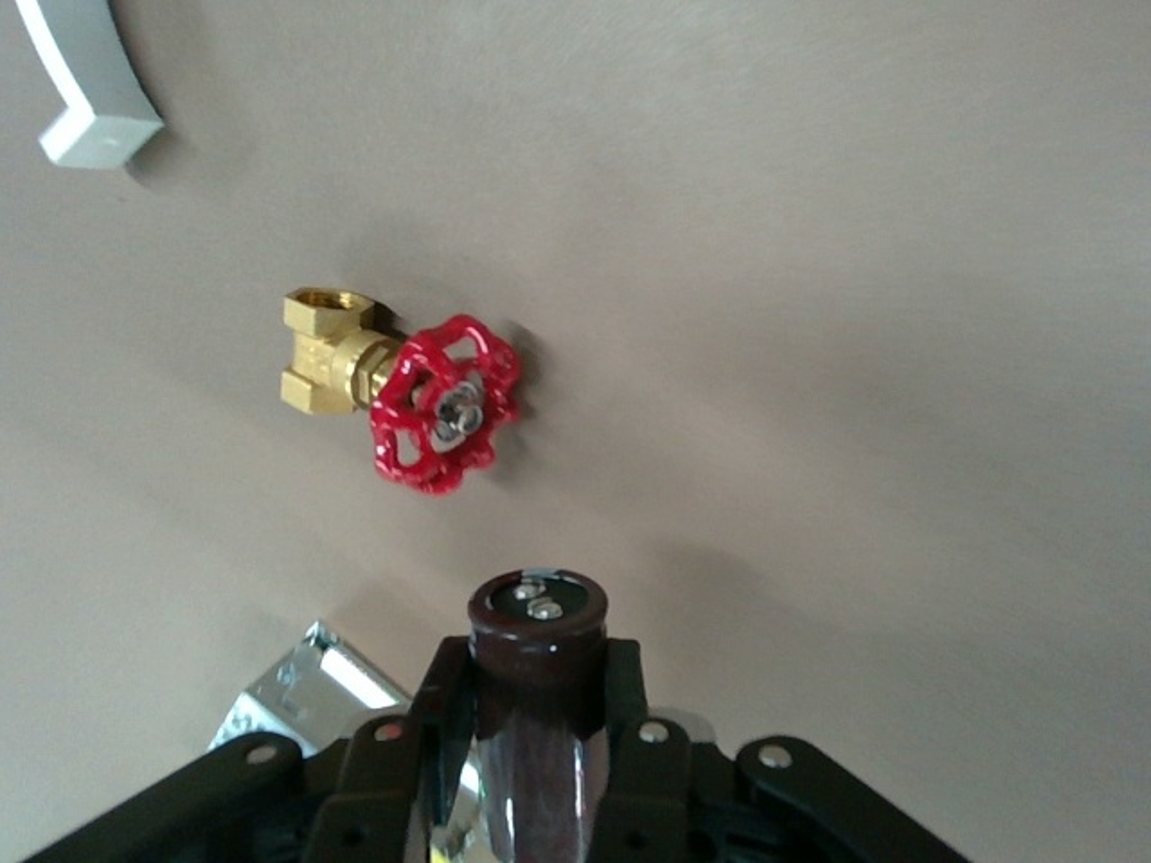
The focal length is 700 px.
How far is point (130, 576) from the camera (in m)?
0.305
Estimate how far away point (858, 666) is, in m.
0.216
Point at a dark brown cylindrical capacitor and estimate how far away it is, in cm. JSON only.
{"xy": [536, 619], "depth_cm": 15.0}
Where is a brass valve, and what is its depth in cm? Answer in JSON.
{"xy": [342, 360], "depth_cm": 20.3}
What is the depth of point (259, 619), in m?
0.290
